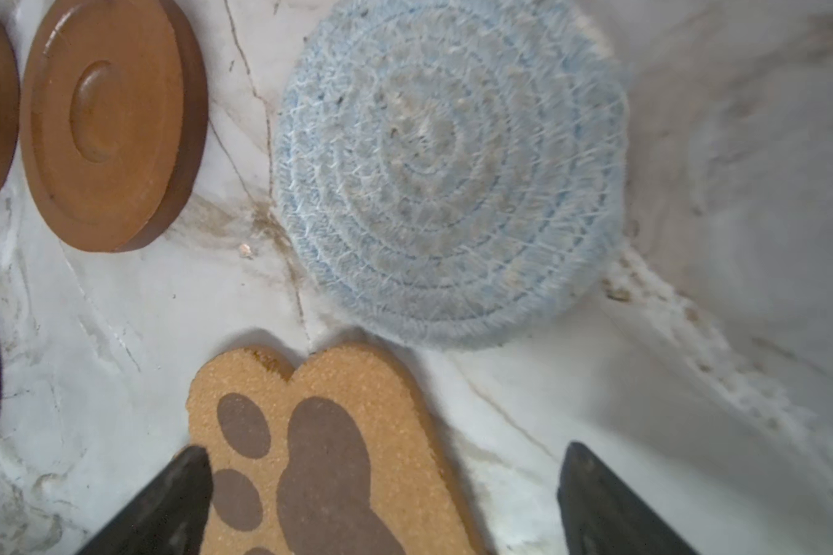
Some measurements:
Operator check: the paw-shaped coaster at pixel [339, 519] left or right of TCP?
Answer: Left
Say whether the blue woven round is left of the gripper.
Answer: No
What's the approach-axis offset to the blue woven round from the fingertips (m)? No need to be exact.
Answer: Approximately 0.05 metres
by how far is the blue woven round above or below the gripper axis in the wrist cam image
Report lengths in m. No need to be exact.
Answer: 0.06 metres up
